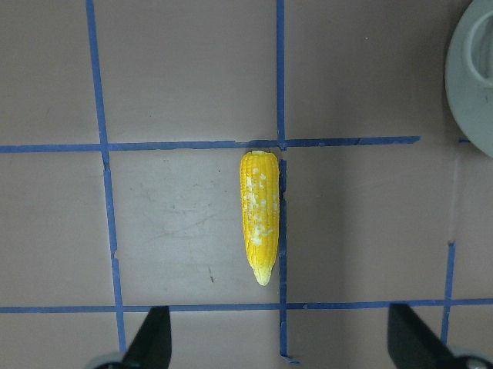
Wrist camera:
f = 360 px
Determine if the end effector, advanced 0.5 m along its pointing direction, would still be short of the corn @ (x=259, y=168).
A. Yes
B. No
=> B.
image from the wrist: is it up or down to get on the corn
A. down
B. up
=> B.
